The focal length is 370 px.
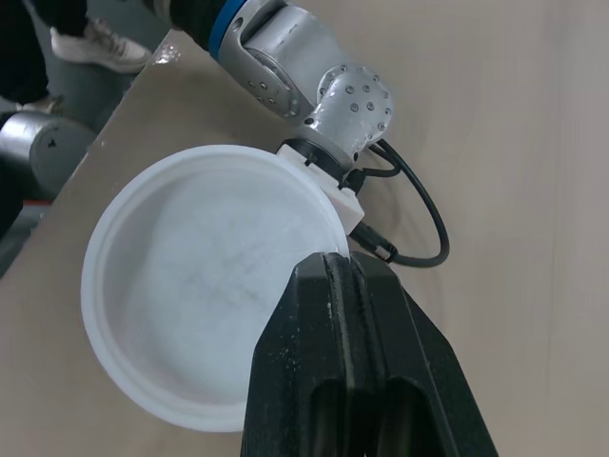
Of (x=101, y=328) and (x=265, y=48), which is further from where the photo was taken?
(x=265, y=48)

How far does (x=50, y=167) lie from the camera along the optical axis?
33.2 cm

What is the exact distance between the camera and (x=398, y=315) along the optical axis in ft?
0.214

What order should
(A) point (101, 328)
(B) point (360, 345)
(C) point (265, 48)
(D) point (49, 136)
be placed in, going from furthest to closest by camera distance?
1. (D) point (49, 136)
2. (C) point (265, 48)
3. (A) point (101, 328)
4. (B) point (360, 345)

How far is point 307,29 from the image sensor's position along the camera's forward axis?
9.25 inches

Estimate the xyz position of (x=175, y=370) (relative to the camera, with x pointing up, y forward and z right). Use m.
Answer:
(-0.037, 0.099, -0.034)

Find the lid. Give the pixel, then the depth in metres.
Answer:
(205, 276), 0.112 metres

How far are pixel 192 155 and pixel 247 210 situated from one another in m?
0.023

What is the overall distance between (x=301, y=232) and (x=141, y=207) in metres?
0.045

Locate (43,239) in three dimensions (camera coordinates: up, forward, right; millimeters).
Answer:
(-5, 232, -164)

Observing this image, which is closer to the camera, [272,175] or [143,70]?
[272,175]

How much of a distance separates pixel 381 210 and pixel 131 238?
8.71 inches

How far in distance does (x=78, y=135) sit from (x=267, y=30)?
8.87 inches

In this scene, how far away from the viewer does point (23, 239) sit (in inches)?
9.18

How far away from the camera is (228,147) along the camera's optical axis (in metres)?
0.105

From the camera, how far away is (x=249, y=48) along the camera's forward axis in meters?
0.228

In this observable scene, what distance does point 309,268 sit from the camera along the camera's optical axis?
78 millimetres

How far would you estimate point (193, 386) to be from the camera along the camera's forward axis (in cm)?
9.7
